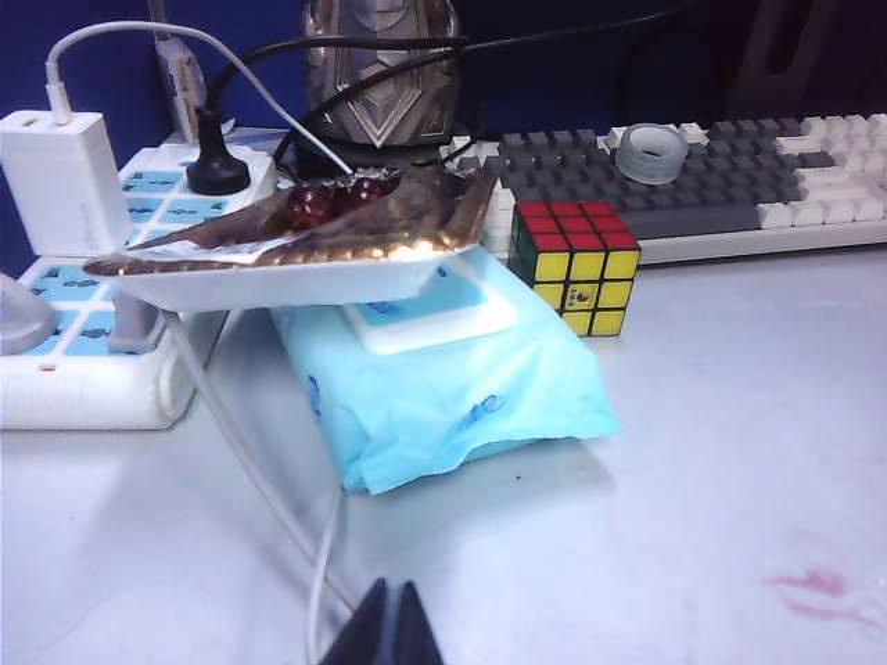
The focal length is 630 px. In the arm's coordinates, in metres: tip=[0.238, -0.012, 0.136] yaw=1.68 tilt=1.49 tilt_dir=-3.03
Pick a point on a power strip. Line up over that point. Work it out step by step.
Power strip: pixel (69, 348)
Where the gripper would land: below the picture
Error right in the picture: about -0.161 m
Error up in the picture: about 0.167 m
Picture right, in the arm's axes = (cos(yaw), sin(yaw)) = (cos(1.68), sin(1.68)) = (-0.109, 0.994)
Picture up, in the arm's axes = (-sin(yaw), cos(yaw)) = (-0.994, -0.109)
Move = error right * picture right + error up * picture up = -0.161 * (-0.109, 0.994) + 0.167 * (-0.994, -0.109) = (-0.148, -0.178) m
Goal = tip + move = (0.238, -0.012) + (-0.148, -0.178) = (0.090, -0.190) m
Length of the move = sqrt((-0.148)^2 + (-0.178)^2) = 0.231 m
Lined up already (within 0.02 m)? 0.231 >= 0.02, so no
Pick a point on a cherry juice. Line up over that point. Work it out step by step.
Cherry juice: pixel (822, 586)
Where the gripper would land: below the picture
Error right in the picture: about 0.145 m
Error up in the picture: about 0.087 m
Picture right, in the arm's axes = (cos(yaw), sin(yaw)) = (cos(1.68), sin(1.68)) = (-0.109, 0.994)
Picture up, in the arm's axes = (-sin(yaw), cos(yaw)) = (-0.994, -0.109)
Move = error right * picture right + error up * picture up = 0.145 * (-0.109, 0.994) + 0.087 * (-0.994, -0.109) = (-0.102, 0.135) m
Goal = tip + move = (0.238, -0.012) + (-0.102, 0.135) = (0.136, 0.123) m
Length of the move = sqrt((-0.102)^2 + 0.135^2) = 0.169 m
Lined up already (within 0.02 m)? 0.169 >= 0.02, so no
